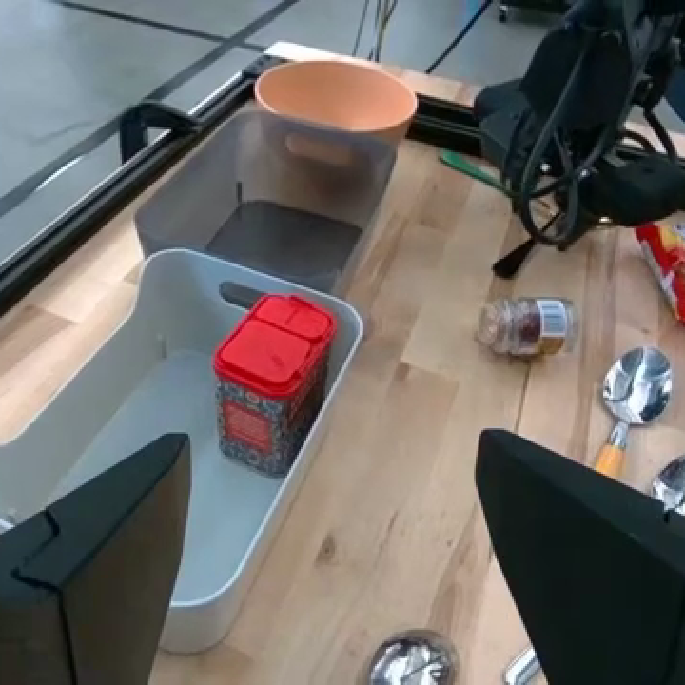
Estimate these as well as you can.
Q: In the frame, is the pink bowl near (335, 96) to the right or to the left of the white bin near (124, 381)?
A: right
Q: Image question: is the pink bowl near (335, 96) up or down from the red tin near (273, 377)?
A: up
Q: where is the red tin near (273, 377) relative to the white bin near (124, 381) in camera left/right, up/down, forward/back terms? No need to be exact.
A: 9 cm right; 1 cm up; 8 cm back
